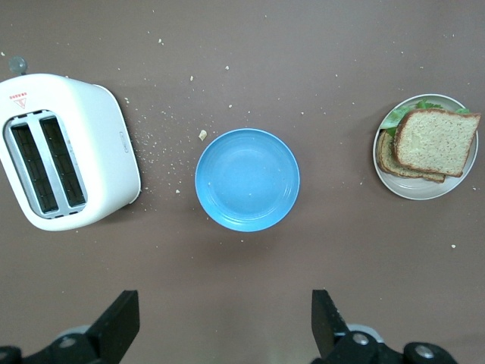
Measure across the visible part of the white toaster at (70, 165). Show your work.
Actual size ≈ 21.3 cm
Opposite edges: (42, 73), (88, 223)
Apparent size = sqrt((88 - 42)^2 + (223 - 73)^2) = 157 px
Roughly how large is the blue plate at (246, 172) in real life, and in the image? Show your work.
Actual size ≈ 19.6 cm
Opposite edges: (210, 217), (283, 144)
Apparent size = sqrt((283 - 210)^2 + (217 - 144)^2) = 103 px
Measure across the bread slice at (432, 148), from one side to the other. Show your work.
Actual size ≈ 10.7 cm
Opposite edges: (429, 171), (440, 109)
Apparent size = sqrt((440 - 429)^2 + (171 - 109)^2) = 63 px
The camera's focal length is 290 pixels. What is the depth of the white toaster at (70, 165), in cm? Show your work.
Distance from the camera = focal length * actual size / apparent size = 290 * 21.3 / 157 = 39.3 cm
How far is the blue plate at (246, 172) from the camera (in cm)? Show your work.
Distance from the camera = focal length * actual size / apparent size = 290 * 19.6 / 103 = 55.2 cm
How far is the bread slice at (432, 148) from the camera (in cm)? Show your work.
Distance from the camera = focal length * actual size / apparent size = 290 * 10.7 / 63 = 49.3 cm
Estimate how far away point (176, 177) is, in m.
0.576
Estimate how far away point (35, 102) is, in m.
0.392
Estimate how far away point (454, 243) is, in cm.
60.0
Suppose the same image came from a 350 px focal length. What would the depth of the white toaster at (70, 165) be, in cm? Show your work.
Distance from the camera = focal length * actual size / apparent size = 350 * 21.3 / 157 = 47.5 cm
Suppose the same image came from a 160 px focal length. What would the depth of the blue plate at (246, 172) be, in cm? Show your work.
Distance from the camera = focal length * actual size / apparent size = 160 * 19.6 / 103 = 30.4 cm
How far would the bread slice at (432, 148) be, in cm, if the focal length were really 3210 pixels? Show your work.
Distance from the camera = focal length * actual size / apparent size = 3210 * 10.7 / 63 = 545.2 cm
